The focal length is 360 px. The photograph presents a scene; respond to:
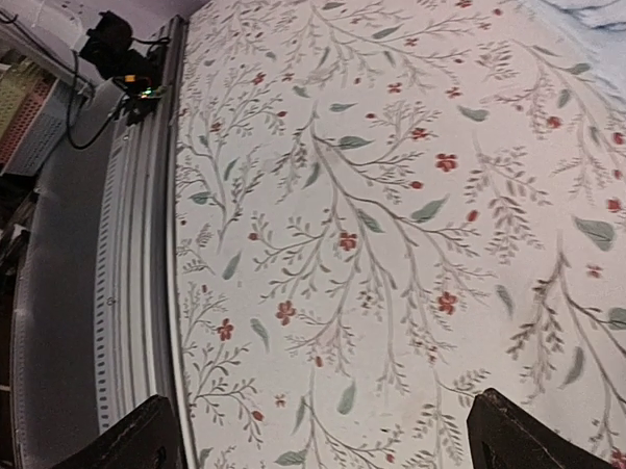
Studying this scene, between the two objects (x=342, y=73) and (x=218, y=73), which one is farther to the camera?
(x=218, y=73)

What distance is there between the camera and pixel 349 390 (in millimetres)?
229

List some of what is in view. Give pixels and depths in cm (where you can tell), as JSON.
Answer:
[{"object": "light blue towel", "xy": [598, 9]}, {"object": "floral covering", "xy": [400, 249], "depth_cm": 24.6}]

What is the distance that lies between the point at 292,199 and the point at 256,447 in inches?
8.29

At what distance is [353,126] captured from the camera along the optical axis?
0.990ft

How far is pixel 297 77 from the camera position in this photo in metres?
0.361

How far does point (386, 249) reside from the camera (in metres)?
0.251

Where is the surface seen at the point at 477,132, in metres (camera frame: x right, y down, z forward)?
(0.126, -0.078, 0.245)

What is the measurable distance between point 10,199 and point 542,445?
1164 mm

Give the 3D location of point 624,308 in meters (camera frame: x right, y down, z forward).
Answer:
(0.193, 0.046, 0.158)

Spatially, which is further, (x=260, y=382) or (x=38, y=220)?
(x=38, y=220)

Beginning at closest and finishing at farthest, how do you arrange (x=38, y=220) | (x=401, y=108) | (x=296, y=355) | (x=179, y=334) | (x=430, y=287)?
(x=430, y=287)
(x=296, y=355)
(x=401, y=108)
(x=179, y=334)
(x=38, y=220)

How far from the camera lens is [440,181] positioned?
0.248 m

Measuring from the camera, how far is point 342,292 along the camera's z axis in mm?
256

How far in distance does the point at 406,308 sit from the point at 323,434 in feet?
0.355

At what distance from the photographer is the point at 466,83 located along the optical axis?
0.861 feet

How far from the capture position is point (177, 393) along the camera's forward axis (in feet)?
0.983

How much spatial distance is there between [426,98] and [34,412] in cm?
74.2
